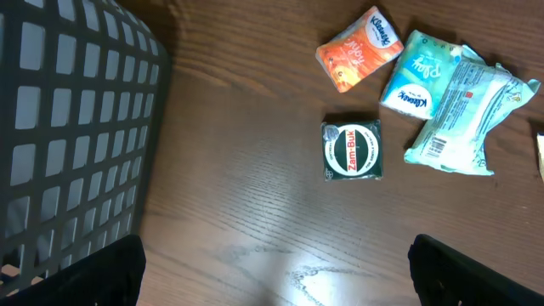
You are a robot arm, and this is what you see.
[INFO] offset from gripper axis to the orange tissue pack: 3 in to the right, then 2 in up
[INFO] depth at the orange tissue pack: 11 in
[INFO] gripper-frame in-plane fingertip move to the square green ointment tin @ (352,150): 3 in to the right, then 2 in down
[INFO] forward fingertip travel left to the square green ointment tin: 8 in
